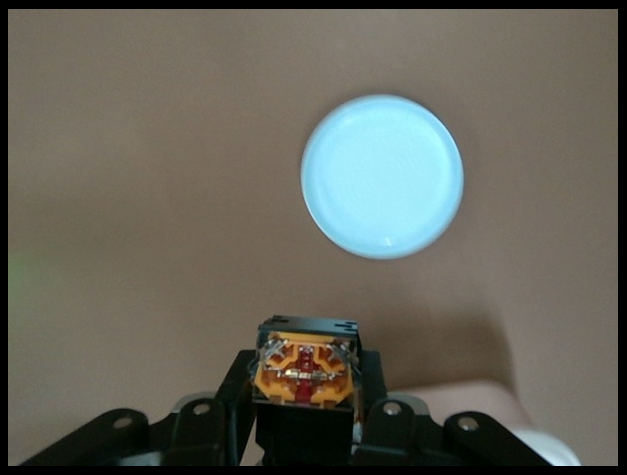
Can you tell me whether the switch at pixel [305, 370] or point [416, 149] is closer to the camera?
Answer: Measured from the camera, the closer of the switch at pixel [305, 370] and point [416, 149] is the switch at pixel [305, 370].
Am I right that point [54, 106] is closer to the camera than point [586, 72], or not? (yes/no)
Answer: No.
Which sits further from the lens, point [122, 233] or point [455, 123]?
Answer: Of the two, point [455, 123] and point [122, 233], the farther is point [122, 233].
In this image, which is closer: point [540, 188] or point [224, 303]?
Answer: Of point [540, 188] and point [224, 303], the shallower in depth is point [540, 188].
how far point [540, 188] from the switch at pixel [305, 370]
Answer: Point [540, 188] and the switch at pixel [305, 370] sit about 45.0 cm from each other.
